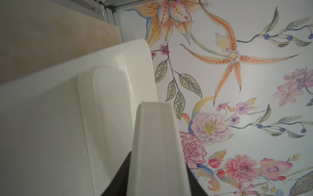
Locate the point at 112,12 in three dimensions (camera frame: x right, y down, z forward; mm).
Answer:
(-101, -185, 262)

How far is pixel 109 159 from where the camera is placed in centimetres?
14.4

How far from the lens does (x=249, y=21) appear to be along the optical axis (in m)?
0.245

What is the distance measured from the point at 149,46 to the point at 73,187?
0.968 feet

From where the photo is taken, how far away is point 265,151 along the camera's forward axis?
1.114ft

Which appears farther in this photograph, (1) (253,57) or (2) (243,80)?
(2) (243,80)

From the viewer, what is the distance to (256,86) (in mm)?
285

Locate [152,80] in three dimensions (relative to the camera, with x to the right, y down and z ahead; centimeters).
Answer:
(-0.7, -3.3, 26.5)

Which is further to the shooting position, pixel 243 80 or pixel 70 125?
pixel 243 80

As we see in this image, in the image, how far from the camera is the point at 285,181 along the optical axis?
362 mm

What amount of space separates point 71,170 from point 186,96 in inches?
11.36

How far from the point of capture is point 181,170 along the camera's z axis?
0.064 metres

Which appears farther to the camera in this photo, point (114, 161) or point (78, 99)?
point (114, 161)

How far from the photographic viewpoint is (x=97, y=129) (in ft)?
0.429

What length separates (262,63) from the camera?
266 millimetres

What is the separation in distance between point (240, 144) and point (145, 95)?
334mm

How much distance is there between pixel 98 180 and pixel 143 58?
207mm
